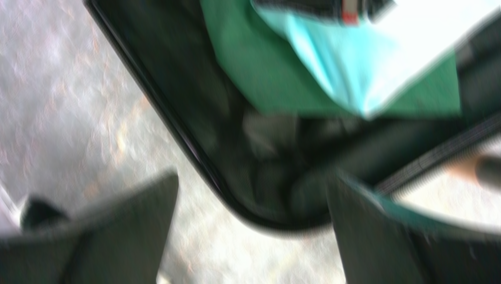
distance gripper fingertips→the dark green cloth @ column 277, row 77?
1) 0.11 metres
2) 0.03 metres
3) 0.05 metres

1) 0.11 metres

